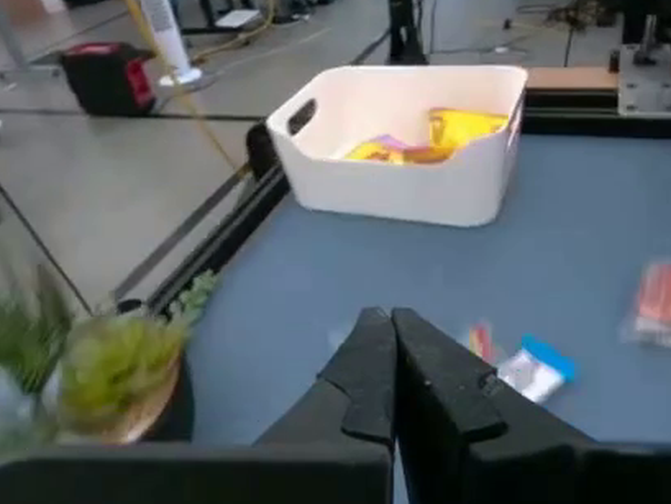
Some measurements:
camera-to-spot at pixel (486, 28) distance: 331.5 cm
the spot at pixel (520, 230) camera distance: 39.9 cm
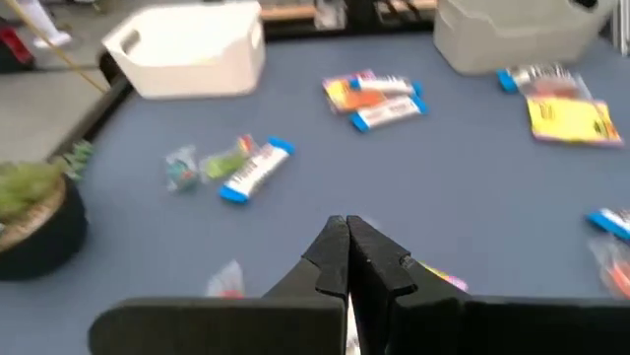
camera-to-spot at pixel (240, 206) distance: 31.0 cm
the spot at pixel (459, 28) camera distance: 40.8 cm
